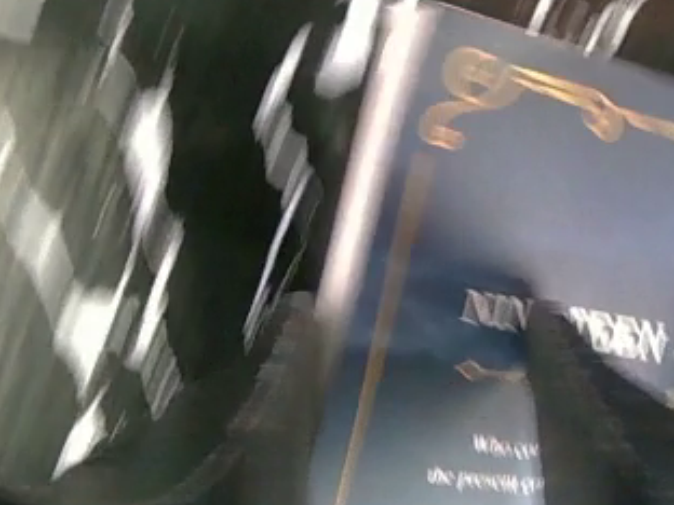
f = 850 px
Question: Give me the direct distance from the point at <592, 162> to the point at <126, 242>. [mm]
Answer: 79mm

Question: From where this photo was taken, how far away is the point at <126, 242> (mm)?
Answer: 143mm

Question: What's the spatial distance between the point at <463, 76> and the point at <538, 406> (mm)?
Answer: 54mm

